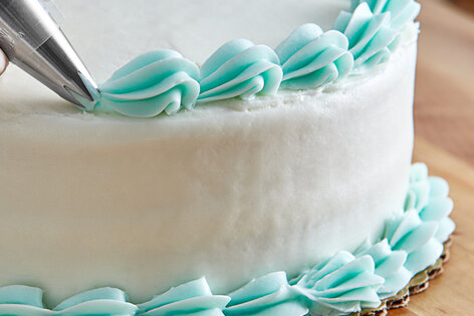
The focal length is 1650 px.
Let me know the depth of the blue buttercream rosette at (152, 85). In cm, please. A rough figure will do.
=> 58
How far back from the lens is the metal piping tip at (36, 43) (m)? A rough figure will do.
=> 0.58
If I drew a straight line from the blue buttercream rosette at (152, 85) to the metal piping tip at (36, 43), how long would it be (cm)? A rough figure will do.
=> 4
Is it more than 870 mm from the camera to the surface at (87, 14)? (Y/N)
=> N
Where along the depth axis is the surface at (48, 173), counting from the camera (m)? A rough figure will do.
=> 0.58
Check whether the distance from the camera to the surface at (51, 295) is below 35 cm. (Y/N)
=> N
